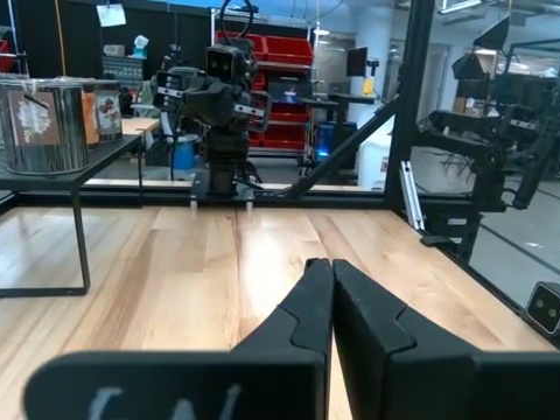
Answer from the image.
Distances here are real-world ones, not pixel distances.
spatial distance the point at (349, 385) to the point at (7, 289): 48.6 cm
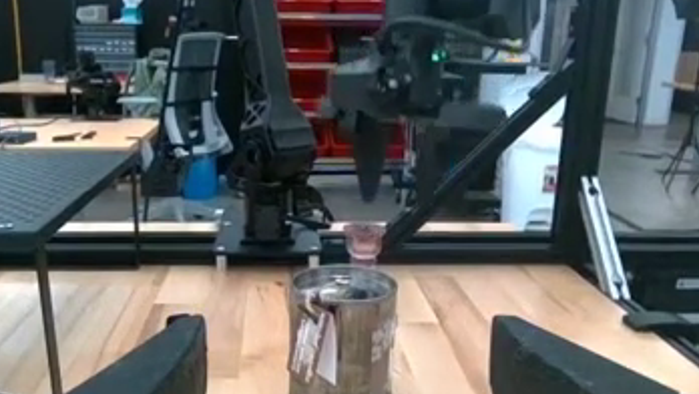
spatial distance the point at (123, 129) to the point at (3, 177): 187.3 cm
